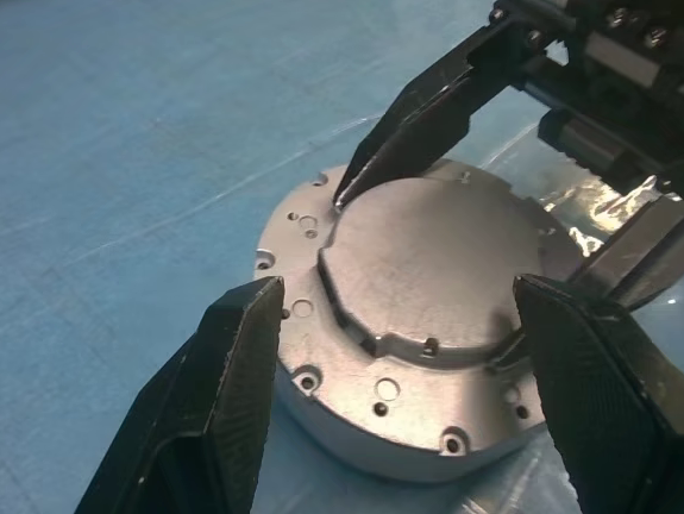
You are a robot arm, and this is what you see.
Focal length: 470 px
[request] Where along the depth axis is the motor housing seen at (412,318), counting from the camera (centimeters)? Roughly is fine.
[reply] 11 centimeters
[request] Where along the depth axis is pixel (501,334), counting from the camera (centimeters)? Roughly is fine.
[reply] 11 centimeters
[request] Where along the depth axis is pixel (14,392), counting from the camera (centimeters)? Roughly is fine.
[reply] 13 centimeters
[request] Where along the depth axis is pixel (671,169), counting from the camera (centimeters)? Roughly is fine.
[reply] 12 centimeters
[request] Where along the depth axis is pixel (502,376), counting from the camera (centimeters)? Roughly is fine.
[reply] 11 centimeters
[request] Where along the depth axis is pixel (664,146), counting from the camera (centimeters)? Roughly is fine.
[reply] 12 centimeters
